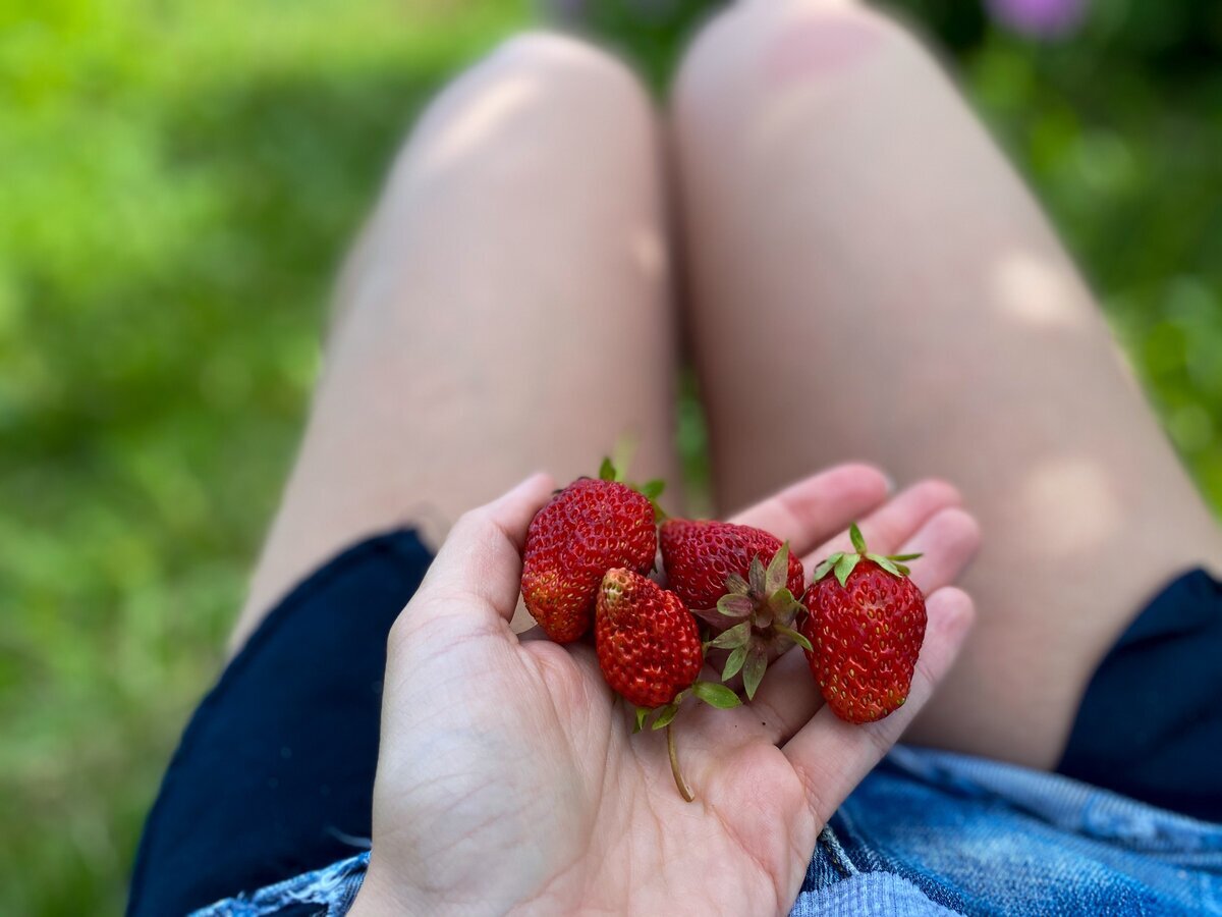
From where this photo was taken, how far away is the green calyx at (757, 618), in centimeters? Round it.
31 centimeters.
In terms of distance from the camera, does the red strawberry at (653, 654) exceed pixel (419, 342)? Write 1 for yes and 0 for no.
0
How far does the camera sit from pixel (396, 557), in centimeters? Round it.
34 centimeters.
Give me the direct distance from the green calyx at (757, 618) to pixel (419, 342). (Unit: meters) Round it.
0.12 meters.
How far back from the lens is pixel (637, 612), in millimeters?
301 millimeters.
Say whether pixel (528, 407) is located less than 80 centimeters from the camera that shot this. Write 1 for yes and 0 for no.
1
